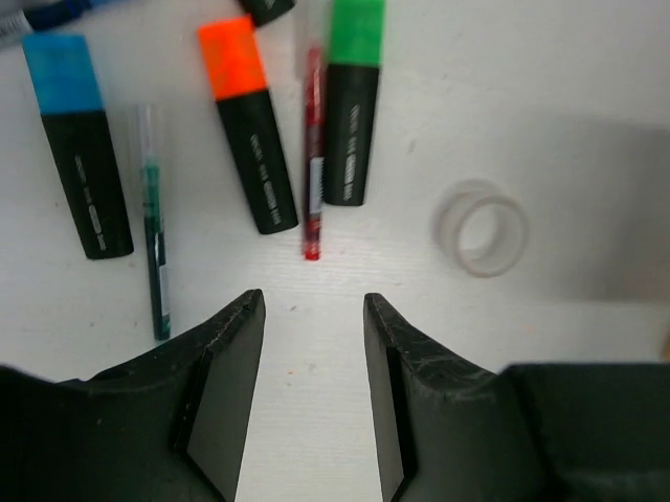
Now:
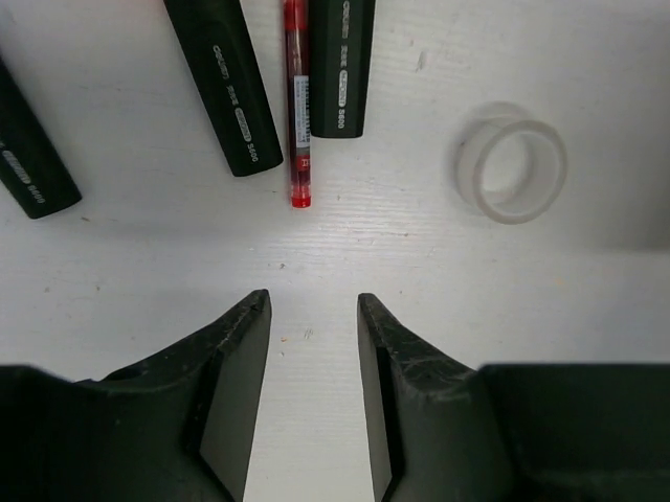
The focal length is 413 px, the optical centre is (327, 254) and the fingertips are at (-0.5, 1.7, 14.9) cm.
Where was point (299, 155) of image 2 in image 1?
[312, 219]
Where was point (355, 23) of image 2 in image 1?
[361, 120]
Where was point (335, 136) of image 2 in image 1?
[342, 204]
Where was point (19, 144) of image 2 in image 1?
[103, 201]
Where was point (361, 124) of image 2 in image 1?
[363, 196]
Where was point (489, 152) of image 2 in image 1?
[466, 219]
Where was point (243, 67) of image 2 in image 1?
[273, 152]
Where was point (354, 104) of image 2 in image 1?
[358, 179]
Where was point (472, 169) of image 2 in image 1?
[452, 233]
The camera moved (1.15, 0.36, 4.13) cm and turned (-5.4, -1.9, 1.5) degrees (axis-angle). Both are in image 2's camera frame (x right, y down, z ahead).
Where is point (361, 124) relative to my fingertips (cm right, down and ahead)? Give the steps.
Match in image 1: (363, 196)
Lens distortion: small
With the camera's turn undone = (363, 196) rotated by (5.4, 1.9, -1.5) degrees = (376, 154)
Disparity in y = 154 - 124 = 30 px
Pixels from centre = 154 - 254 = -100 px
Depth = (focal length * move down - pixels from centre * move ahead) / disparity = (413 * 0.36 - (-100) * 4.13) / 30 = (148.68 - (-413)) / 30 = 561.68 / 30 = 18.7 cm
Right of the camera = (x - centre x) * depth / focal length = (361 - 327) * 18.7 / 413 = 1.5 cm
Down from the camera = (y - centre y) * depth / focal length = (124 - 254) * 18.7 / 413 = -5.9 cm
Offset = (right, down, depth) - fingertips = (1.5, -5.9, 18.7) - (-0.5, 1.7, 14.9) = (2.0, -7.6, 3.8) cm
Would the fingertips close on that exact spot? no
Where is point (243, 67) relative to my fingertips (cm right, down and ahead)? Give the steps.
Match in image 1: (273, 152)
Lens distortion: small
With the camera's turn undone = (273, 152) rotated by (5.4, 1.9, -1.5) degrees = (282, 111)
Disparity in y = 111 - 67 = 44 px
Pixels from centre = 111 - 254 = -143 px
Depth = (focal length * move down - pixels from centre * move ahead) / disparity = (413 * 0.36 - (-143) * 4.13) / 44 = (148.68 - (-590.59)) / 44 = 739.27 / 44 = 16.8 cm
Right of the camera = (x - centre x) * depth / focal length = (243 - 327) * 16.8 / 413 = -3.4 cm
Down from the camera = (y - centre y) * depth / focal length = (67 - 254) * 16.8 / 413 = -7.6 cm
Offset = (right, down, depth) - fingertips = (-3.4, -7.6, 16.8) - (-0.5, 1.7, 14.9) = (-2.9, -9.3, 1.9) cm
Would the fingertips close on that exact spot? no
